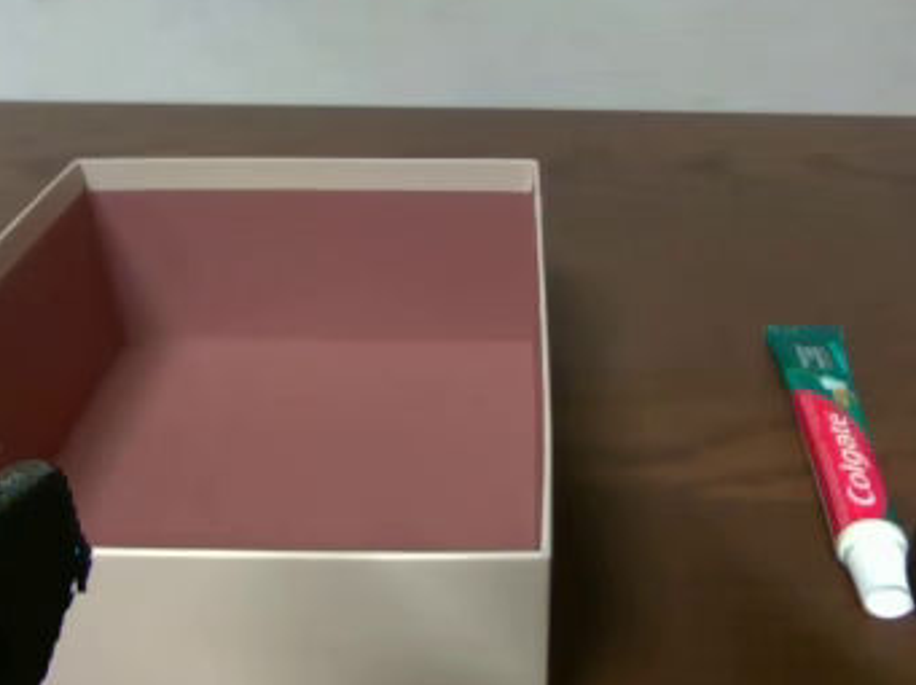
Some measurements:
### Is it false that the toothpaste tube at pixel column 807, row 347 sits left of the photo's centre?
yes

### Would a sideways shift to the camera's right take the gripper toward or away from the toothpaste tube?
toward

